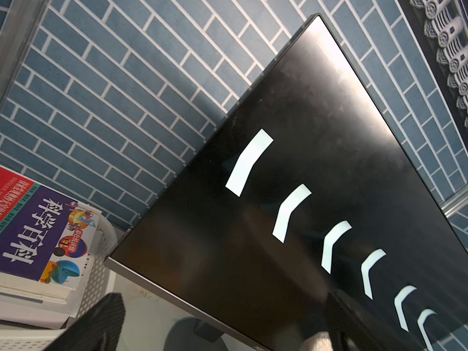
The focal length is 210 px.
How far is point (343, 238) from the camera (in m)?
0.307
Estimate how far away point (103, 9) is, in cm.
42.3
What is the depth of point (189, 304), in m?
0.336
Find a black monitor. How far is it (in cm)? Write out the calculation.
Location: (297, 228)
Opposite edges: (174, 302), (408, 158)
Apparent size = sqrt((408 - 174)^2 + (302 - 158)^2) = 275 px
Real size ≈ 37.5 cm
Depth = focal length * real size / apparent size = 210 * 37.5 / 275 = 28.6 cm
